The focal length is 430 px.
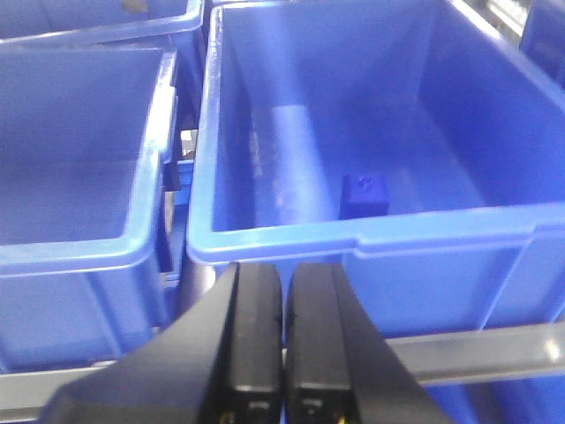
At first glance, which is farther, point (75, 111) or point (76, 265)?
point (75, 111)

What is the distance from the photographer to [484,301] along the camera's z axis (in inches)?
15.09

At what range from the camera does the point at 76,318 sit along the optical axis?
1.143 feet

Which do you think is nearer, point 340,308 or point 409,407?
point 409,407

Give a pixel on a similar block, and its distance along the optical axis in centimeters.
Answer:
(364, 193), 46.3 centimeters

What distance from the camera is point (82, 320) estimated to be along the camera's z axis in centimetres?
35.1

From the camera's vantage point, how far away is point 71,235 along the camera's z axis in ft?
1.744

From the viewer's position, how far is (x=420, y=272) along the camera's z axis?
1.119 feet

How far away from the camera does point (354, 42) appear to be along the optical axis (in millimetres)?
679

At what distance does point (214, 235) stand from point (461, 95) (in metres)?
0.445

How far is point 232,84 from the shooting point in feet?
1.974

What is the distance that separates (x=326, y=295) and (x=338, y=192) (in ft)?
1.588

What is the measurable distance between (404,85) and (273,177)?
295mm

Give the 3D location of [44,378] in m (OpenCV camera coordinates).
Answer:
(-0.202, 0.163, 0.385)

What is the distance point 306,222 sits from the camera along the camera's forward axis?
1.765ft

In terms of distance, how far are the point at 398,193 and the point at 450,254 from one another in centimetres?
24.9

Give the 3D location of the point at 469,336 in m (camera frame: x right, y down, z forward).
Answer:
(0.181, 0.133, 0.410)

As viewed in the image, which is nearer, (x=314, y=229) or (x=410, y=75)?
(x=314, y=229)
